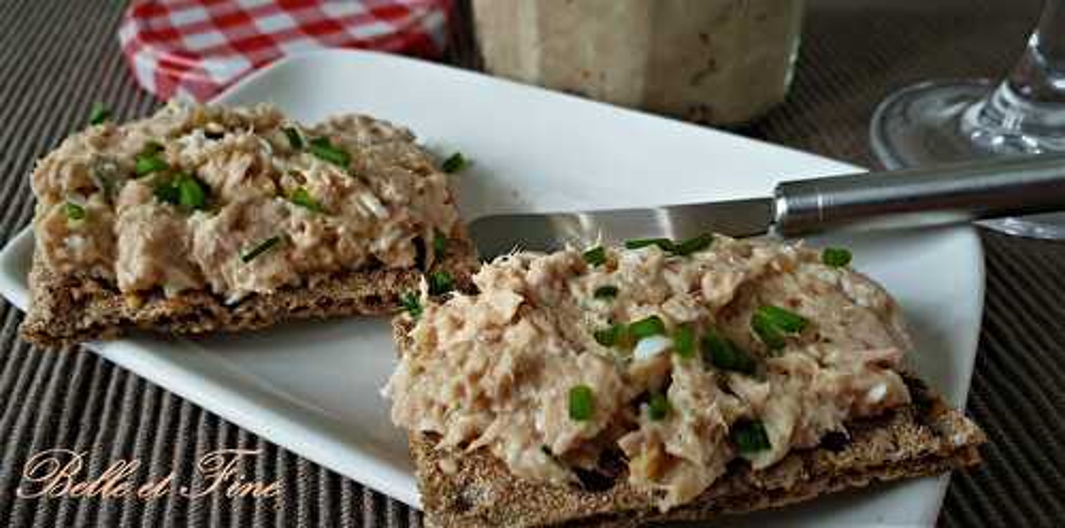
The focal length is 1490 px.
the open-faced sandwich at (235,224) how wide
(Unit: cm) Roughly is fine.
5 cm
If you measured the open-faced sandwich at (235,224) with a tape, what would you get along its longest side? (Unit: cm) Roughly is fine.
10 cm
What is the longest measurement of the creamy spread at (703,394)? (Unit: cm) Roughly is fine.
11 cm
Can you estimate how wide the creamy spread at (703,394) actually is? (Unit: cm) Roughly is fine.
5 cm
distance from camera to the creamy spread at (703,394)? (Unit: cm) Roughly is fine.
31 cm
